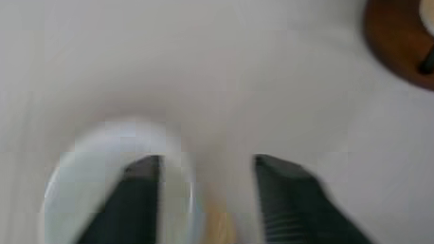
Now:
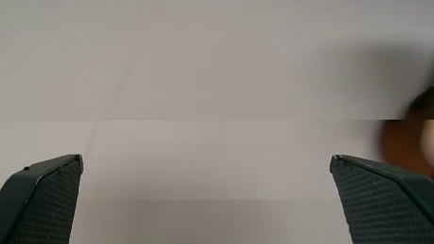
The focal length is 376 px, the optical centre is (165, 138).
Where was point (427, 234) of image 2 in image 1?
on the gripper
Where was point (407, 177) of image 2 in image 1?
on the gripper
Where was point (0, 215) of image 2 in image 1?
on the gripper
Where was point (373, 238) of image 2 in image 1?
on the gripper
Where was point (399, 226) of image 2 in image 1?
on the gripper
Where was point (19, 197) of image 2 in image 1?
on the gripper
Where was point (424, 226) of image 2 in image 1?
on the gripper
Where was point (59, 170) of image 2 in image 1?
on the gripper
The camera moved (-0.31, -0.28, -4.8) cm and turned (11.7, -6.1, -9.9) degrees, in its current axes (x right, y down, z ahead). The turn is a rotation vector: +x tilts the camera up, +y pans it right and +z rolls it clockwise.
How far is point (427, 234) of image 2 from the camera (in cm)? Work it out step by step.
Match in image 1: it moves with the camera, so can't triangulate
Depth ≈ 6.6 cm
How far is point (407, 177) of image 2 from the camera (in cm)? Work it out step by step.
Match in image 1: it moves with the camera, so can't triangulate
Depth ≈ 7.7 cm
